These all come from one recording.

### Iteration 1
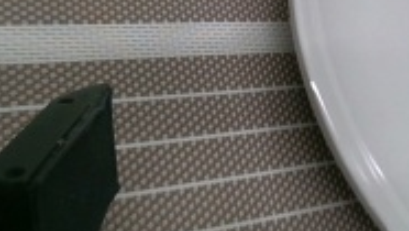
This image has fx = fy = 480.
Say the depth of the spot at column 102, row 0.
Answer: ~14.0 cm.
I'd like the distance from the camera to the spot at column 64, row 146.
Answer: ~7.7 cm.
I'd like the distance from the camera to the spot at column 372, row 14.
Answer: ~16.8 cm.

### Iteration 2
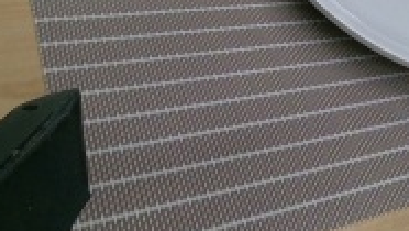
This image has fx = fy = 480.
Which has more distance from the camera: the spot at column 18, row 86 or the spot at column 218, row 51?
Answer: The spot at column 218, row 51.
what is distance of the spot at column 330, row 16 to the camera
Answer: ~22.1 cm.
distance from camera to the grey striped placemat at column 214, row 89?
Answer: ~20.7 cm.
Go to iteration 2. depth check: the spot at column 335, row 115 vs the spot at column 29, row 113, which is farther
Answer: The spot at column 335, row 115.
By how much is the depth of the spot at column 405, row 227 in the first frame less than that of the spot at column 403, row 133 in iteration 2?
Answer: 9.3 cm.
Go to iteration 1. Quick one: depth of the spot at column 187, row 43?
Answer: ~14.5 cm.
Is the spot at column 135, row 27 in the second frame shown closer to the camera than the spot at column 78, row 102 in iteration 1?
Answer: No.
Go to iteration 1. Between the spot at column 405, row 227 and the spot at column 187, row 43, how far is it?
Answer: ~8.1 cm.
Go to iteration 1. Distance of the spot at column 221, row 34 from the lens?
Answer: ~14.9 cm.
